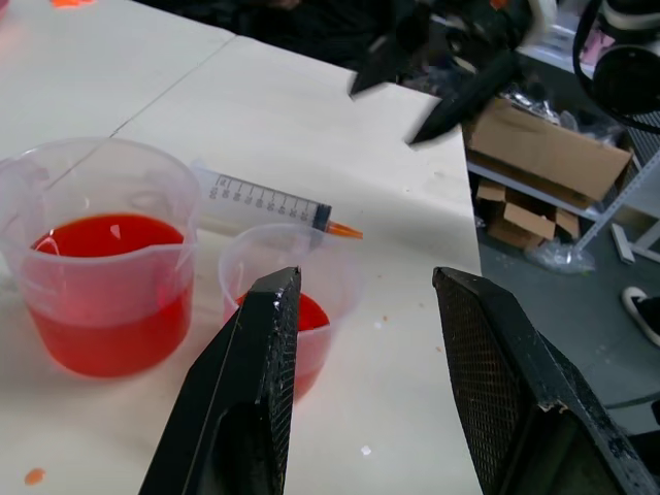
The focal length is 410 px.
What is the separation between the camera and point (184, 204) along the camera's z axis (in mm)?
240

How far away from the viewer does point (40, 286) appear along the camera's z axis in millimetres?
183

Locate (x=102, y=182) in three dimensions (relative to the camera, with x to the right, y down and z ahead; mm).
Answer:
(-133, -40, 240)

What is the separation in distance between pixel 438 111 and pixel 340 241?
0.520 feet

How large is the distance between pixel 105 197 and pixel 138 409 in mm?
127

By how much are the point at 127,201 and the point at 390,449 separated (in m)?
0.22

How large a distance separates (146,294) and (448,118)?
0.631 ft

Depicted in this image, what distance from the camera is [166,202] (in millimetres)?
248

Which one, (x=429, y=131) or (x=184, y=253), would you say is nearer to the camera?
(x=184, y=253)

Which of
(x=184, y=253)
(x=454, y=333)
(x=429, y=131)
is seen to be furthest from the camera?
(x=429, y=131)

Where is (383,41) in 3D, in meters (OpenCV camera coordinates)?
(0.039, -0.146, 0.286)

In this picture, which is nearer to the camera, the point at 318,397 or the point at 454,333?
the point at 454,333

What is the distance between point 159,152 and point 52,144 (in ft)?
0.17

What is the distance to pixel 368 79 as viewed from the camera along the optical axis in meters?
0.29

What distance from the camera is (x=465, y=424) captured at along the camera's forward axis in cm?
8.2

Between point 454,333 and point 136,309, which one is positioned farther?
point 136,309

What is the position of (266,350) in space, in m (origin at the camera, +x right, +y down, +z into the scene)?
(-0.010, 0.016, 0.066)

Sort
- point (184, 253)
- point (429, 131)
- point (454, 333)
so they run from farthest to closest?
1. point (429, 131)
2. point (184, 253)
3. point (454, 333)

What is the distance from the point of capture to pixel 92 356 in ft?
0.72

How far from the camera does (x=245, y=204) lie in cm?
33.0

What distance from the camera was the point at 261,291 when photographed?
80 mm

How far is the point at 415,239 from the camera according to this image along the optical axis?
1.314ft

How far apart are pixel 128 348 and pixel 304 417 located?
0.11 metres
